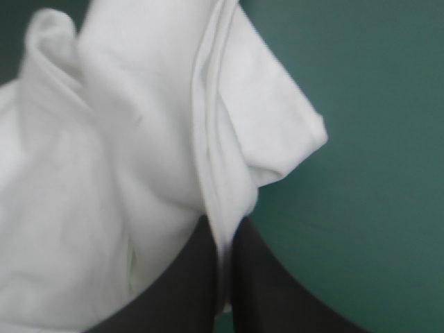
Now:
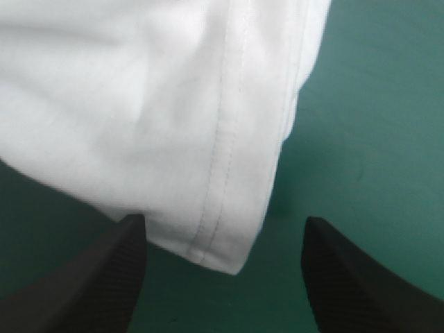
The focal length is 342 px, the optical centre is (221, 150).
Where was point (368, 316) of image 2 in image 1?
on the gripper
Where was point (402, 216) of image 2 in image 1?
out of view
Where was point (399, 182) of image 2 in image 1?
out of view
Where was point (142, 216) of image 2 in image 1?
on the gripper
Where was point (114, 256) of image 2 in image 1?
on the gripper
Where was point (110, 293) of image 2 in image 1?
on the gripper
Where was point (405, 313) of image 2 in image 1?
on the gripper
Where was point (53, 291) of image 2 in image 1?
on the gripper
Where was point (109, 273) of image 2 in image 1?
on the gripper
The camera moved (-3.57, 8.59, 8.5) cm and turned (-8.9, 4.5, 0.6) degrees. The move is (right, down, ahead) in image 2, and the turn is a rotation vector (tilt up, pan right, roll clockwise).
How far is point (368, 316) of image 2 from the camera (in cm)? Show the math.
In image 1: it moves with the camera, so can't triangulate
Estimated depth ≈ 7.4 cm
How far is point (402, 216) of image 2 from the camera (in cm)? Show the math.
In image 1: out of view, so can't triangulate
Estimated depth ≈ 13.9 cm
